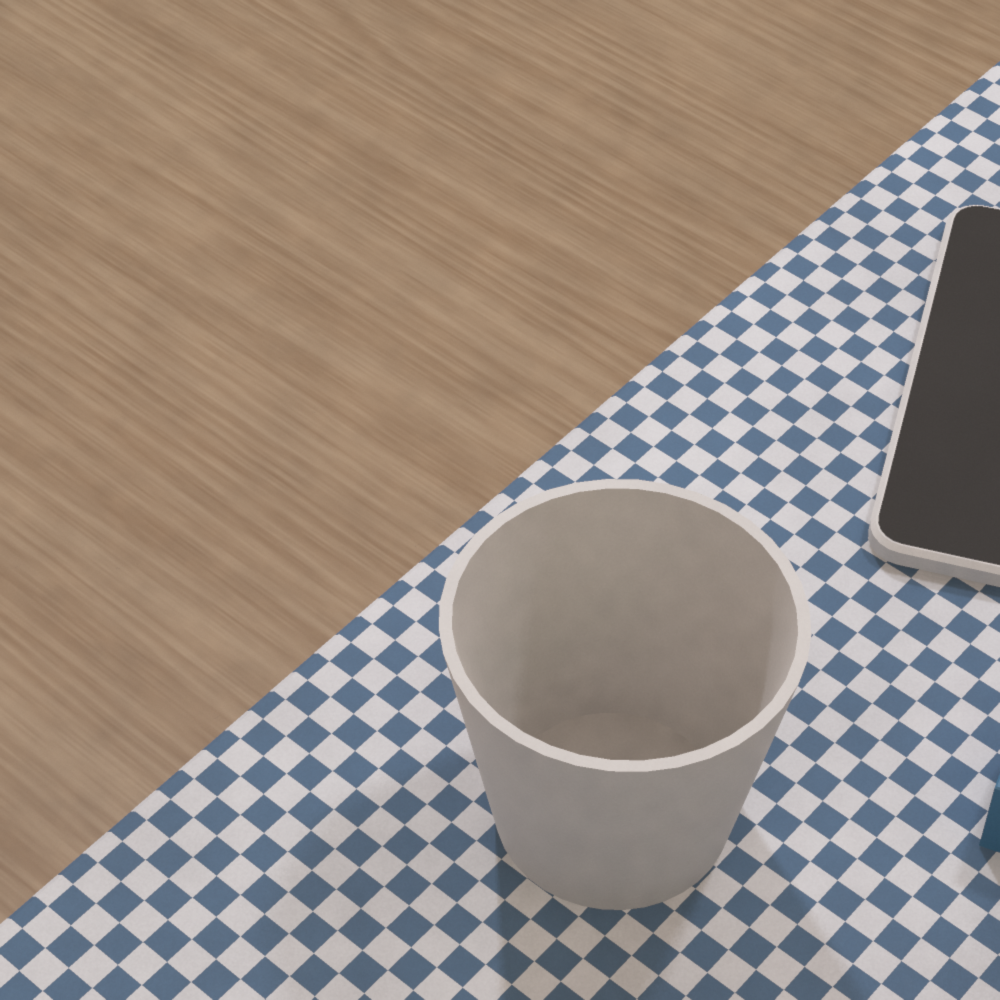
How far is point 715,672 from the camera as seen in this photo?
0.616 m

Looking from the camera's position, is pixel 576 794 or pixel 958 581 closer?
pixel 576 794

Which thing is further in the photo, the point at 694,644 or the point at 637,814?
the point at 694,644

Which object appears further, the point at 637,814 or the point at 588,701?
the point at 588,701

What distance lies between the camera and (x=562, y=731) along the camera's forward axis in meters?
0.637

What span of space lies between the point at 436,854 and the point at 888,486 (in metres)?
0.170

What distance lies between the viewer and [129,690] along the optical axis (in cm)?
171.2

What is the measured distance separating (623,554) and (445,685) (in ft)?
0.239

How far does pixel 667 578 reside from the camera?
60.9cm

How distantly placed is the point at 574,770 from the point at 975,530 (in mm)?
183

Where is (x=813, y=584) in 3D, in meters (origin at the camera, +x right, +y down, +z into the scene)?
(0.086, 0.023, 0.675)

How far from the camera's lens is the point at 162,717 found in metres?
1.697

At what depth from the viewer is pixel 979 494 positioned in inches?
26.99

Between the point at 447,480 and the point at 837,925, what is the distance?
124.8 centimetres

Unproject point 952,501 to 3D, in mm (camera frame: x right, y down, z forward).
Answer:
(125, 0, 684)

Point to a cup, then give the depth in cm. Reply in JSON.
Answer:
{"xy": [621, 674], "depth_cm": 63.3}

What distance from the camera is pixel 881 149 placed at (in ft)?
6.846

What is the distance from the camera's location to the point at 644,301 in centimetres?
196.6
